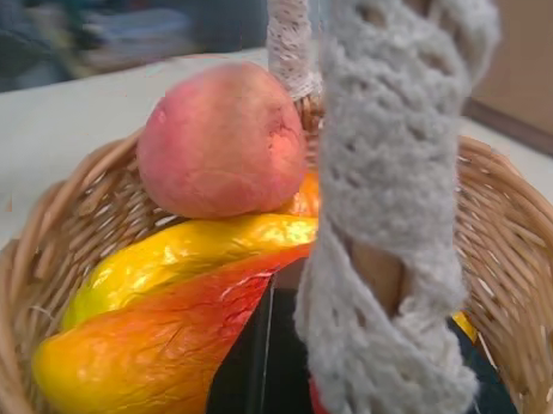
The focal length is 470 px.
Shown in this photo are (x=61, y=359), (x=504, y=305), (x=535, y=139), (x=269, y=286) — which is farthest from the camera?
(x=535, y=139)

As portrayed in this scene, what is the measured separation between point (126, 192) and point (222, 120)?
0.065 meters

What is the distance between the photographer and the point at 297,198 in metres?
0.201

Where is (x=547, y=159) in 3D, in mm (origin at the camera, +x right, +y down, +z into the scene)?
(272, -48, 455)

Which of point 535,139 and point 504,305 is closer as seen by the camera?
point 504,305

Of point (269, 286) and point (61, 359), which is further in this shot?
point (61, 359)

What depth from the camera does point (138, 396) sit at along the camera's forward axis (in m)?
0.127

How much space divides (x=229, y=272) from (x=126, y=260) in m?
0.049

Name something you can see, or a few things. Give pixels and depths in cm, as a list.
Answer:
- mango (164, 352): 13.2 cm

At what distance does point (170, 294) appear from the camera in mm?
146

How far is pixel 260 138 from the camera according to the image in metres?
0.176

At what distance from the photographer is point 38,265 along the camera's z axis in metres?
0.169

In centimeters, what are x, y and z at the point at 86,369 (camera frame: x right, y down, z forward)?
(-5.1, 4.4, 12.9)

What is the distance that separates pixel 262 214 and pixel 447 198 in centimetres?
13.9

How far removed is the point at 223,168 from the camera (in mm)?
173

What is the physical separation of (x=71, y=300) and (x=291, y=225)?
0.282ft

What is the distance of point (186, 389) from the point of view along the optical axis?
0.422ft

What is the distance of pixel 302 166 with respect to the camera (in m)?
0.192
